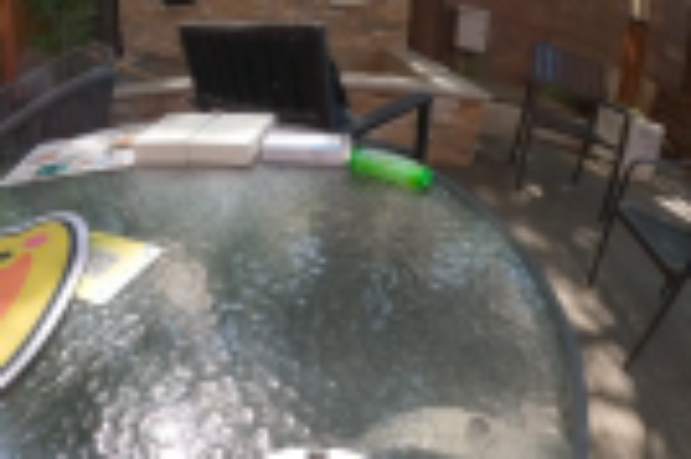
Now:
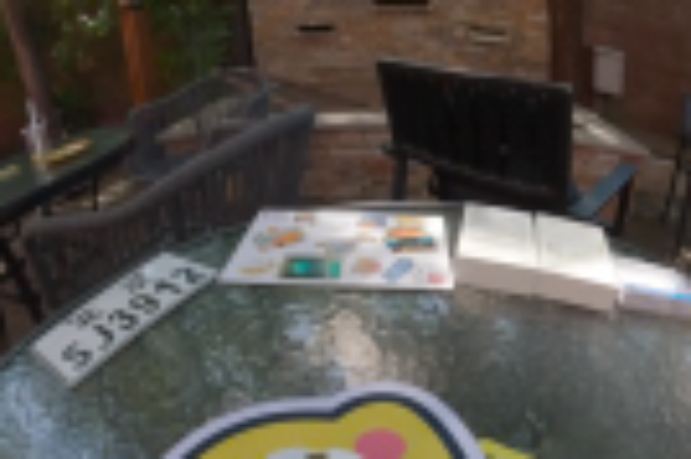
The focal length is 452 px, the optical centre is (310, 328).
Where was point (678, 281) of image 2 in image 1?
[335, 137]
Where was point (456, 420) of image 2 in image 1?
[83, 224]
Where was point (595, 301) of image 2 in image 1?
[235, 159]
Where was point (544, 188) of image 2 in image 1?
[311, 115]
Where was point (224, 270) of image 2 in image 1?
[2, 180]
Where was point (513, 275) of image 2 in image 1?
[170, 149]
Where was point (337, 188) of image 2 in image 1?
hidden
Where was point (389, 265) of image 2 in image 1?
[98, 159]
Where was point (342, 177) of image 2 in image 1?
hidden
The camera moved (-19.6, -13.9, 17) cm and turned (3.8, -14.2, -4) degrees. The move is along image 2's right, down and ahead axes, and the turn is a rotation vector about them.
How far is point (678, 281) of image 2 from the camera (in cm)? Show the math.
Same point in image 1: (335, 137)
Lens distortion: too large to triangulate
Depth by eye ≈ 33.3 cm
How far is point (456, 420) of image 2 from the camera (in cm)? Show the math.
Same point in image 1: (83, 224)
Lens distortion: too large to triangulate
Depth by eye ≈ 26.0 cm
